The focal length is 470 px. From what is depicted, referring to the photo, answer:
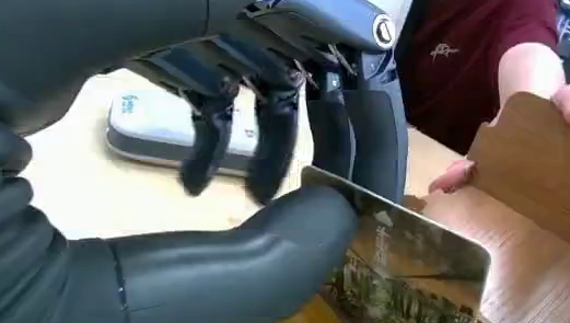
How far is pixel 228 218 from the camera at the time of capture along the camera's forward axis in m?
0.295

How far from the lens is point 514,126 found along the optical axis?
0.712 ft

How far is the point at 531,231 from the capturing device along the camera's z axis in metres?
0.211

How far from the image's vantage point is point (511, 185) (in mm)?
223

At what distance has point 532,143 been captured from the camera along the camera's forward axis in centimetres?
21.2

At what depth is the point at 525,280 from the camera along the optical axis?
0.185 m

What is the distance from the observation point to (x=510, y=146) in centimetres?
22.0

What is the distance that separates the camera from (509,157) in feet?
0.726

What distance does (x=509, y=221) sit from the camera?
8.50 inches
